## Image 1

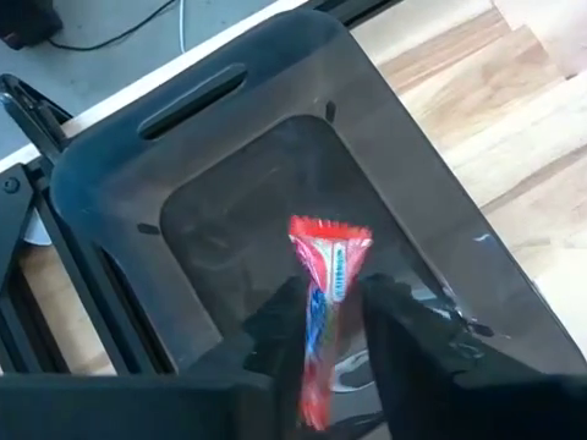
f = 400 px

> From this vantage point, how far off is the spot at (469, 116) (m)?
Depth: 0.235 metres.
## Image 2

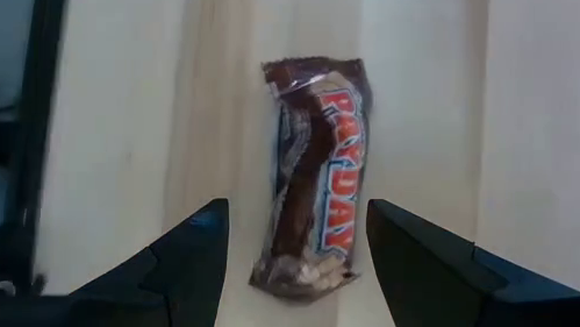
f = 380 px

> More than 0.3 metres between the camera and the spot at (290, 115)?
no
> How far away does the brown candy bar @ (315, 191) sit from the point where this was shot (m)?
Roughly 0.111 metres from the viewpoint.
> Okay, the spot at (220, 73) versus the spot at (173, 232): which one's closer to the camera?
That would be the spot at (173, 232).
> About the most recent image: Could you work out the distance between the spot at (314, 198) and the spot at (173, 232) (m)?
approx 0.045 metres
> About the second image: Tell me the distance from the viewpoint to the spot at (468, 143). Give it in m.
The depth is 0.128 metres.
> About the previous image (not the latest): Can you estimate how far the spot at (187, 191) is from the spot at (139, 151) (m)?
Estimated: 0.049 metres.
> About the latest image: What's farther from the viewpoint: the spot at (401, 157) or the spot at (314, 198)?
The spot at (401, 157) lies farther out.
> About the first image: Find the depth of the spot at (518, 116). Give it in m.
0.233 metres.
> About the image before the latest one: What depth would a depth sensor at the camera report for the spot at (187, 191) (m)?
Estimated at 0.237 metres.
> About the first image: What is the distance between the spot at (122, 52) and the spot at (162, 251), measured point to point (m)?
That's roughly 1.140 metres.
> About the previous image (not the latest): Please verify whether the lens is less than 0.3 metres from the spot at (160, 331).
yes
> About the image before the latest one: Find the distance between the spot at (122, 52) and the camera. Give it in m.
The camera is 1.160 metres from the spot at (122, 52).
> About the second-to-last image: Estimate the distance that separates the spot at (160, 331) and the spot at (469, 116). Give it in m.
I get 0.217 metres.
